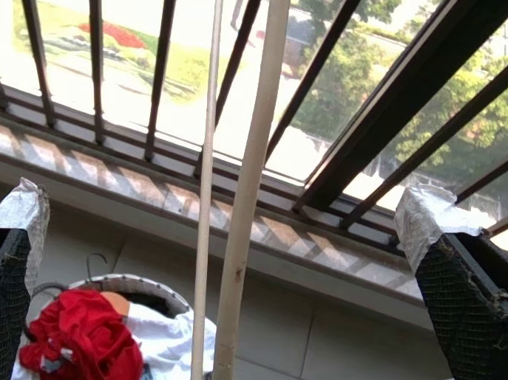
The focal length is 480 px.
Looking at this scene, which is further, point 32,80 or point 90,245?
point 90,245

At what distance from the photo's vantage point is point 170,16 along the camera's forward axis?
0.786 metres

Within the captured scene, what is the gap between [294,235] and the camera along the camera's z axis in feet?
4.023

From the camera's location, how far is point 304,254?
1.214m

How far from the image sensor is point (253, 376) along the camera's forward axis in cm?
130.9

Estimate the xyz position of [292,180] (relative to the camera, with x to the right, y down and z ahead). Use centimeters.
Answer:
(9.2, -2.3, 122.2)

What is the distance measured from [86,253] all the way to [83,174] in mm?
299

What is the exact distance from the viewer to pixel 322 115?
3.208 feet

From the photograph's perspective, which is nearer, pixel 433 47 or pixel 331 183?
pixel 433 47

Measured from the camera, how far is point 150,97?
1.024 metres

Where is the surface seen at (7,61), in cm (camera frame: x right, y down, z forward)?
(-55.0, -29.1, 102.4)

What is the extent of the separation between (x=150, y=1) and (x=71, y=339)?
59.8 centimetres

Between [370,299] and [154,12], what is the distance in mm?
942

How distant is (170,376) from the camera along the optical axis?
0.928 metres

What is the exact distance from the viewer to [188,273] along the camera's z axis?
1.392 metres

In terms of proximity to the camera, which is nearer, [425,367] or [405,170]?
[405,170]

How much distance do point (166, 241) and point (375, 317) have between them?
2.151 feet
